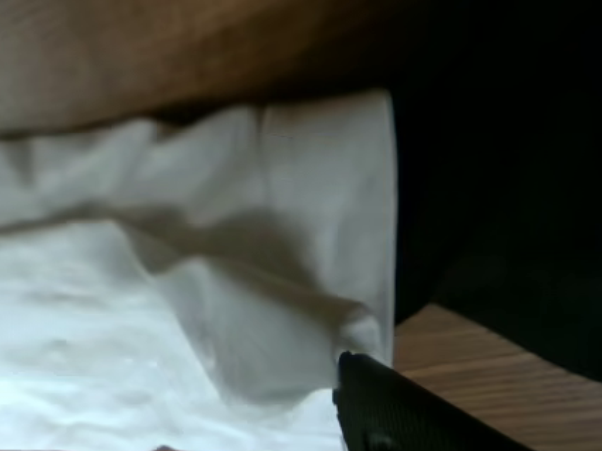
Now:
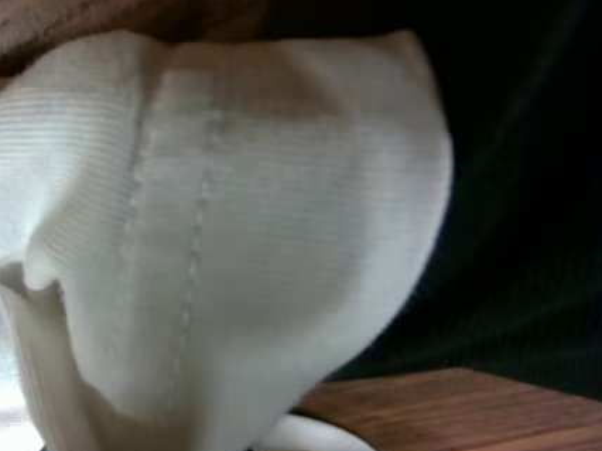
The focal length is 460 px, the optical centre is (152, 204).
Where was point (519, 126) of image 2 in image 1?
[434, 194]
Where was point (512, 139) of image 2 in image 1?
[429, 199]
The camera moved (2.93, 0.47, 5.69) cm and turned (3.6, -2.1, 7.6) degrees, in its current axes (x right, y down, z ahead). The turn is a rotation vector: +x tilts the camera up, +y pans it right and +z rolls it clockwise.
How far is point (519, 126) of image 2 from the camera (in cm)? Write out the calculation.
Match in image 1: (434, 194)
Lens distortion: small
With the camera's turn undone = (434, 194) rotated by (-3.6, 2.1, -7.6) degrees = (455, 184)
Disparity in x = 455 − 519 = -64 px
Pixels from centre = 455 − 152 = 303 px
Depth = (focal length × move right − pixels from centre × move ahead) ÷ disparity = (460 × 2.93 − 303 × 5.69) ÷ (-64) = (1347.8 − 1724.07) ÷ (-64) = -376.27 ÷ (-64) = 5.9 cm
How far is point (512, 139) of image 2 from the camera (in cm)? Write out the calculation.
Match in image 1: (429, 199)
Lens distortion: small
With the camera's turn undone = (429, 199) rotated by (-3.6, 2.1, -7.6) degrees = (451, 189)
Disparity in x = 451 − 512 = -61 px
Pixels from centre = 451 − 152 = 299 px
Depth = (focal length × move right − pixels from centre × move ahead) ÷ disparity = (460 × 2.93 − 299 × 5.69) ÷ (-61) = (1347.8 − 1701.31) ÷ (-61) = -353.51 ÷ (-61) = 5.8 cm
